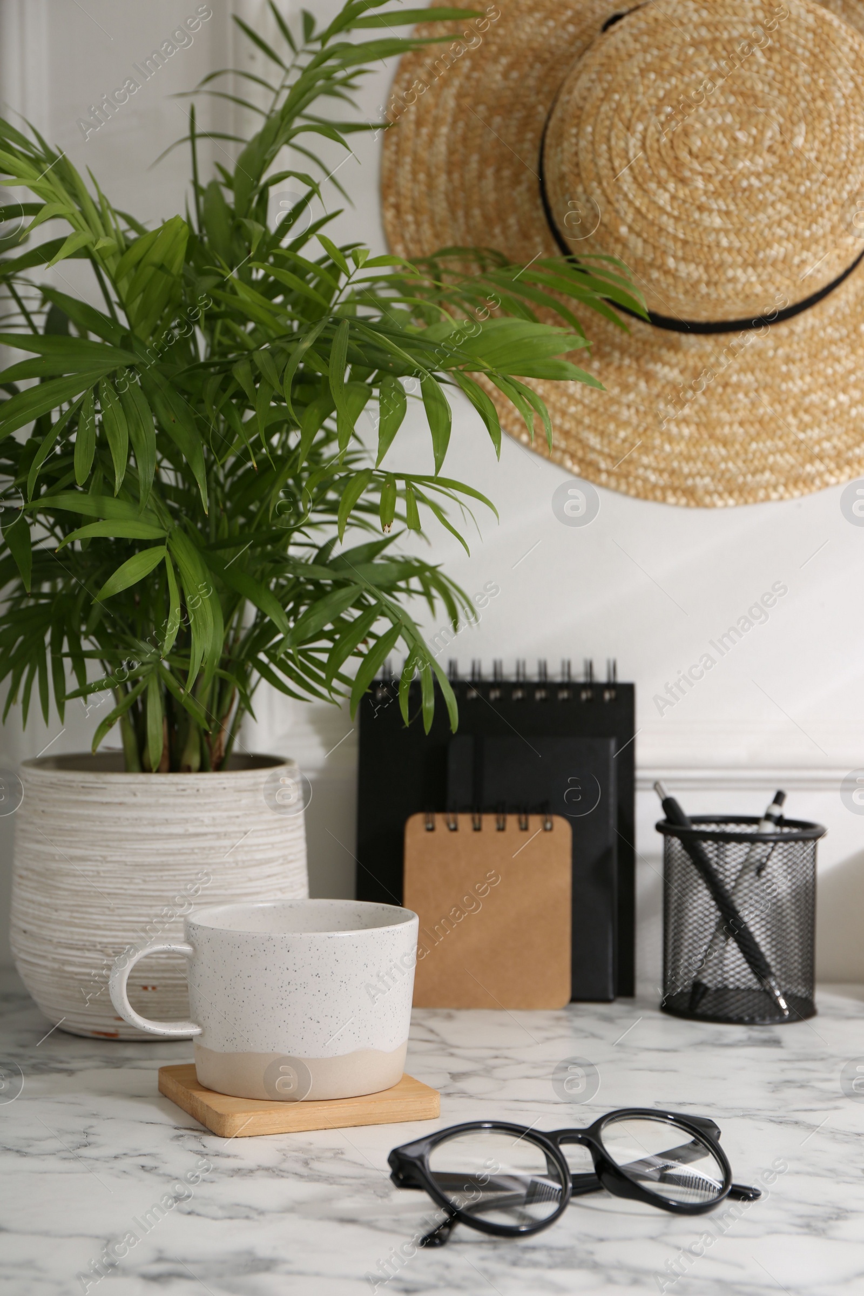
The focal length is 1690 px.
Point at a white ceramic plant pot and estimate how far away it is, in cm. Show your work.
Position in the image: (139, 872)
Edges: (17, 960), (294, 763)
Apparent span = √((294 - 17)² + (960 - 763)²) = 340 px
True span ≈ 16.2 cm
Distance = focal length · true span / apparent span = 1690 · 16.2 / 340 = 80.5 cm
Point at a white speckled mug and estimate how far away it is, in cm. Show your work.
Position in the image: (291, 996)
Edges: (113, 998), (411, 996)
Apparent span = √((411 - 113)² + (998 - 996)²) = 298 px
True span ≈ 12.5 cm
Distance = focal length · true span / apparent span = 1690 · 12.5 / 298 = 70.9 cm
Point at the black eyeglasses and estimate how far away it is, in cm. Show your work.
Position in the image: (546, 1180)
Edges: (393, 1180), (727, 1161)
Apparent span = √((727 - 393)² + (1180 - 1161)²) = 335 px
True span ≈ 12.9 cm
Distance = focal length · true span / apparent span = 1690 · 12.9 / 335 = 65.1 cm
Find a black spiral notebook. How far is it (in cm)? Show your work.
Position in the image: (535, 723)
Edges: (367, 695), (634, 873)
Apparent span = √((634 - 367)² + (873 - 695)²) = 321 px
True span ≈ 18.2 cm
Distance = focal length · true span / apparent span = 1690 · 18.2 / 321 = 95.8 cm
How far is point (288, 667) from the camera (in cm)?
85.6
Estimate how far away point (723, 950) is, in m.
0.898
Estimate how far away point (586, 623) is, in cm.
100.3
